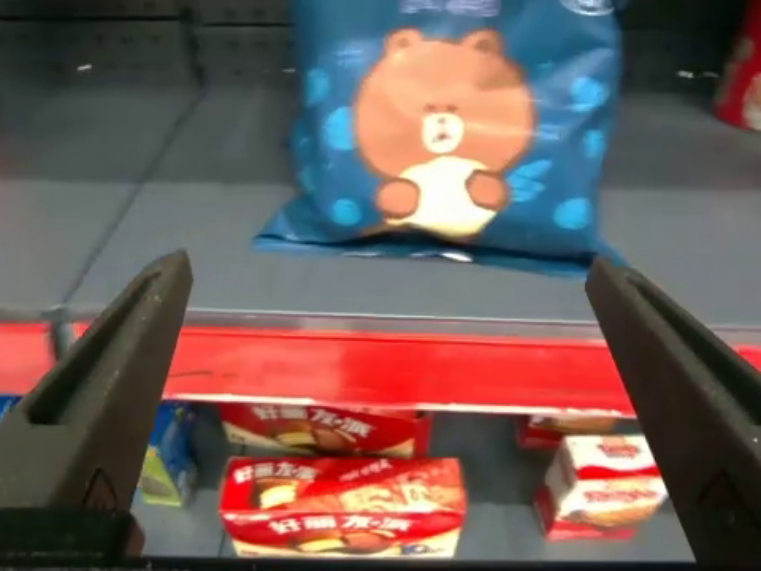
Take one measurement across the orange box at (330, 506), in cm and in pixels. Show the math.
Actual span ≈ 24.3 cm
Endpoints: (219, 506), (465, 508)
Span in the image = √((465 − 219)² + (508 − 506)²) = 246 px
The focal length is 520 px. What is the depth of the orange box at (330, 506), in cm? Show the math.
Depth = focal length × actual span / span in the image = 520 × 24.3 / 246 = 51.4 cm
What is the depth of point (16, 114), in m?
0.44
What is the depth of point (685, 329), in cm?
9.5
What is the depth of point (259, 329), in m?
0.27
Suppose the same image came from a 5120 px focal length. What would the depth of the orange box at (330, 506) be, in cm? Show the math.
Depth = focal length × actual span / span in the image = 5120 × 24.3 / 246 = 505.8 cm
